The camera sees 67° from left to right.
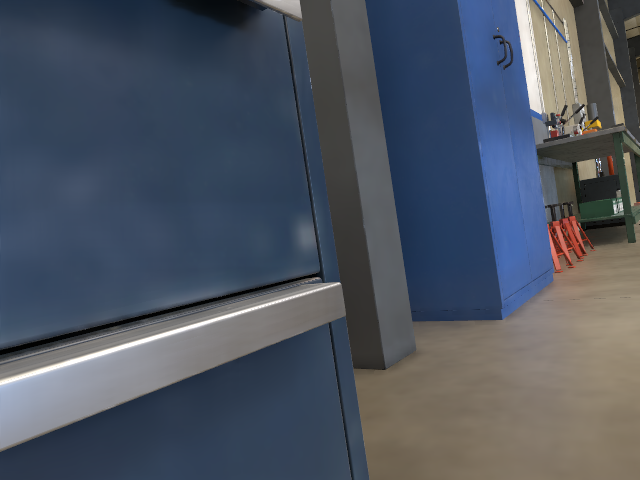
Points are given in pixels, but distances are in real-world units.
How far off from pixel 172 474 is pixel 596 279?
2451mm

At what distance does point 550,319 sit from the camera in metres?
1.625

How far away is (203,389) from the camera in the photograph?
0.275 m

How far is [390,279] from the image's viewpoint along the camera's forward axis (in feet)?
4.598

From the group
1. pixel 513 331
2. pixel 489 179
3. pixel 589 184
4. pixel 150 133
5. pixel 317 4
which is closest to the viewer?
pixel 150 133

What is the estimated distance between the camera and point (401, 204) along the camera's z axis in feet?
6.264

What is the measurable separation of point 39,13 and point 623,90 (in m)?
18.037

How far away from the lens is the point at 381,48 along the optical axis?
1.900 m

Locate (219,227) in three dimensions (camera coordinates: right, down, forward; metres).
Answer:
(-0.061, -0.008, 0.298)

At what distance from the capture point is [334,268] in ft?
1.279

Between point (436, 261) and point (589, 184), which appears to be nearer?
point (436, 261)

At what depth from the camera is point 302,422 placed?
1.109 ft

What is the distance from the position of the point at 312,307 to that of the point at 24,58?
0.652ft

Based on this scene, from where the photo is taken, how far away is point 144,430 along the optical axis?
0.798 ft

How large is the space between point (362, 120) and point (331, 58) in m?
0.187

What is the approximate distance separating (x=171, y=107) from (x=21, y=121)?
84mm

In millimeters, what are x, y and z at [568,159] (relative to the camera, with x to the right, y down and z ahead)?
(2743, -889, 5379)

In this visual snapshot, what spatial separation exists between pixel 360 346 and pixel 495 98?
1.199 m

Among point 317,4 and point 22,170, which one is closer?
point 22,170

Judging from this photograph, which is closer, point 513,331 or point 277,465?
point 277,465

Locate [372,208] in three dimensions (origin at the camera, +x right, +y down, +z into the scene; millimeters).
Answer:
(147, -88, 1367)

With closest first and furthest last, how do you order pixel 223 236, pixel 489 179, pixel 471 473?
pixel 223 236 → pixel 471 473 → pixel 489 179

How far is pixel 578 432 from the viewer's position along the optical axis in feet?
2.644
